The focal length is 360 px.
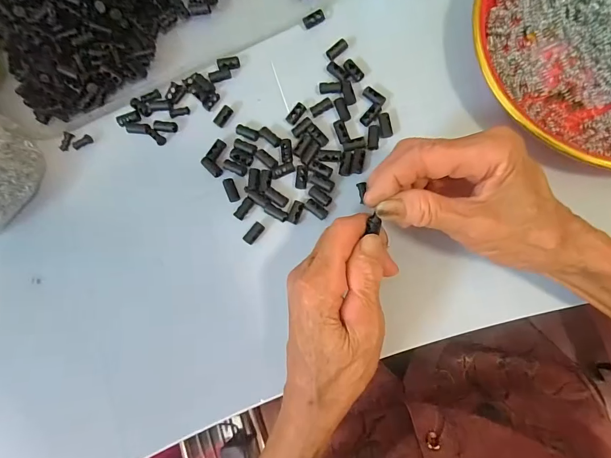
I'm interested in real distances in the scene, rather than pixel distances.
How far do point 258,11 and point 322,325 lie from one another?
0.277m

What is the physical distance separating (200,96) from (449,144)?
0.215m

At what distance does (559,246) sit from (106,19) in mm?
379

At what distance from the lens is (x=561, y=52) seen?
0.832ft

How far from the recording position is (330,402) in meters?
0.205

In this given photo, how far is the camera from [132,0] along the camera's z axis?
32.1 cm

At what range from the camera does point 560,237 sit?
0.182 m

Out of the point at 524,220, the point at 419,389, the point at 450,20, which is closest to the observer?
the point at 524,220

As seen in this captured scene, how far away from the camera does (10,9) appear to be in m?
0.312

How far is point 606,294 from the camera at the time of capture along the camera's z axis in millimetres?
201

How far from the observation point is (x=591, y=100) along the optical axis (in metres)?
0.245

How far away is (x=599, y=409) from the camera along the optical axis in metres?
0.341

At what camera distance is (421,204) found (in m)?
0.199

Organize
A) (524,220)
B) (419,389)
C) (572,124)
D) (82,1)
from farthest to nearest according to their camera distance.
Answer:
(419,389), (82,1), (572,124), (524,220)

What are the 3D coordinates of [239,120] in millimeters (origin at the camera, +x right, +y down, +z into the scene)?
(-54, -90, 306)

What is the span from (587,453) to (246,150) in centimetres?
38.9

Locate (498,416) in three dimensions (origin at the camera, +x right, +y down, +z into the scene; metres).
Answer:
(0.182, 0.177, 0.326)

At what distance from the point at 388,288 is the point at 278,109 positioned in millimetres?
172

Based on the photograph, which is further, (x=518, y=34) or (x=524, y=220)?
(x=518, y=34)

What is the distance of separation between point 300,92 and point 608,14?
228mm

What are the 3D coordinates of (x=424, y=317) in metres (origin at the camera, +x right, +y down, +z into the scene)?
(0.087, 0.065, 0.256)

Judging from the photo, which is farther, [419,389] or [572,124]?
[419,389]
